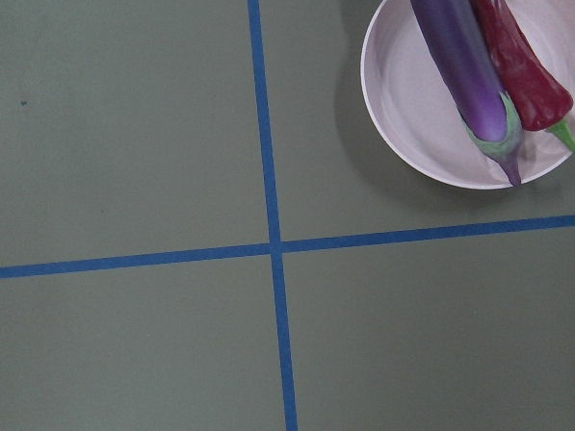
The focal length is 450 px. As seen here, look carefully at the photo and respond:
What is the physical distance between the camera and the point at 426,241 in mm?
389

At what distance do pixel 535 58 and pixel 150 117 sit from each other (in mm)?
326

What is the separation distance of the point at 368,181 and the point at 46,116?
298mm

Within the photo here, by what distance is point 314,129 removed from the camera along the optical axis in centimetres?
39.8

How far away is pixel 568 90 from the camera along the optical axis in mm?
378

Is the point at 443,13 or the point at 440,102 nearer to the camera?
the point at 443,13

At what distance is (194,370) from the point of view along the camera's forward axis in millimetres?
394

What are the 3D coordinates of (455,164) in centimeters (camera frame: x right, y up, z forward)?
(14.3, 4.4, 38.2)

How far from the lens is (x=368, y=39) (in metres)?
0.367

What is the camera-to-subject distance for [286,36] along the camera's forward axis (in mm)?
402

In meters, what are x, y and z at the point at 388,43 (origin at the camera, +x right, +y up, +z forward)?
(0.088, 0.149, 0.387)

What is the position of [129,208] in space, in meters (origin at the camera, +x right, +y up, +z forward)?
(-0.142, 0.006, 0.403)

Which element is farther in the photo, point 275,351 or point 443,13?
point 275,351

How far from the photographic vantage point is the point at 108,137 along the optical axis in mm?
407

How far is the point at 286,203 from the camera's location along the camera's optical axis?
39.6 cm

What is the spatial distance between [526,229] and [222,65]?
30.5 centimetres

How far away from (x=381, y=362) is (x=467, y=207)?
0.506 ft

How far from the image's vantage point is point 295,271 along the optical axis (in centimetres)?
39.4

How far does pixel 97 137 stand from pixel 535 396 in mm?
448
